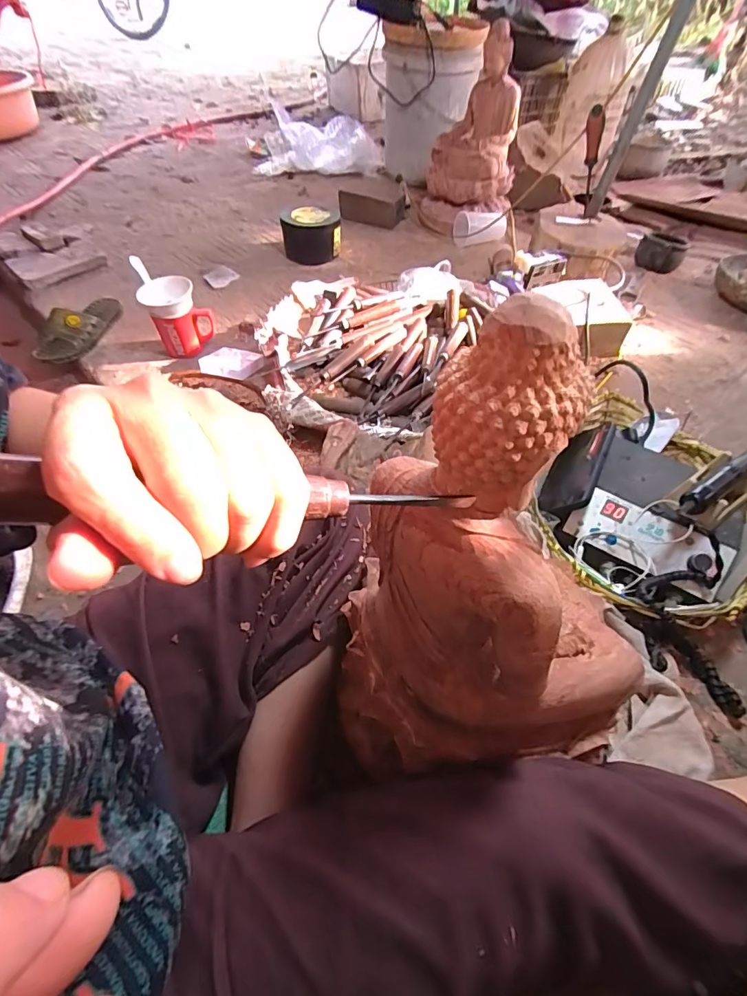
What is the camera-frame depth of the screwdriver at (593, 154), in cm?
91.6
